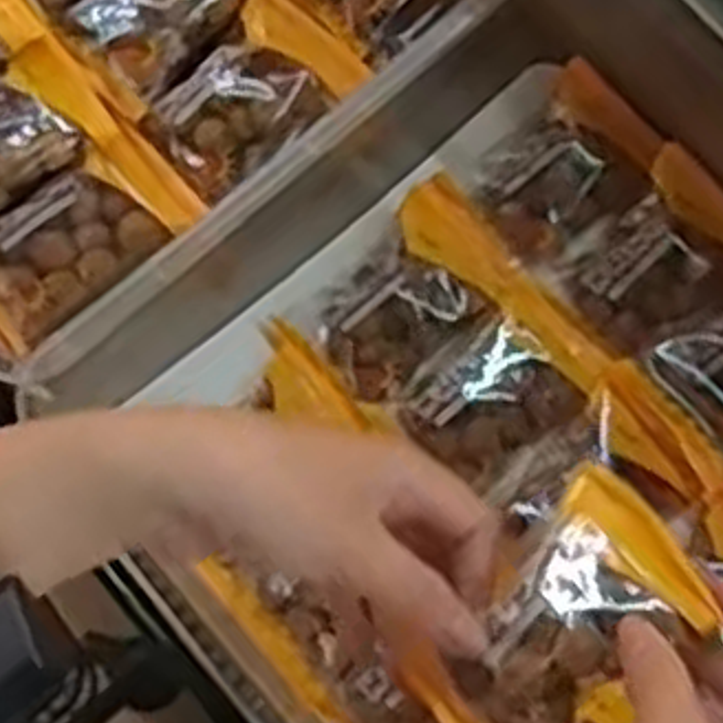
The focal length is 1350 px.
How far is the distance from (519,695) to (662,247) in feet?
0.757

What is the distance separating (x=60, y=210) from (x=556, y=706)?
279 millimetres

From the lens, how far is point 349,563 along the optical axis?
1.359 ft

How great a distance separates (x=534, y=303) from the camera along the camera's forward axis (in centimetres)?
57.7

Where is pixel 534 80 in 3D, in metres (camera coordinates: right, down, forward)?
(0.079, -0.128, 0.607)

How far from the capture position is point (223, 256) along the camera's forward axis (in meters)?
0.601

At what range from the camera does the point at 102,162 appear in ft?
1.796

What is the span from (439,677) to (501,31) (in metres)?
0.309

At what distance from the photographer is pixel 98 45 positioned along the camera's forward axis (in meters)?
0.560

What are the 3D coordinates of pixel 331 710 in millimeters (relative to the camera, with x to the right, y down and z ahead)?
(-11, 133, 533)

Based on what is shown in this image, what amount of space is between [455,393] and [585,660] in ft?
0.533

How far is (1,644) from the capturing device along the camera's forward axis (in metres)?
0.364

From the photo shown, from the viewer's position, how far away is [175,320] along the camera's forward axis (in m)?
0.595

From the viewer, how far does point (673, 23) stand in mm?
570

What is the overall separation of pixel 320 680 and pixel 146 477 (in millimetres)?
177

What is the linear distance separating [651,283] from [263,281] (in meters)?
0.170

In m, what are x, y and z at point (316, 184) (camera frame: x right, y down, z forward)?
(-0.020, -0.080, 0.605)

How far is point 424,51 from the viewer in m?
0.540
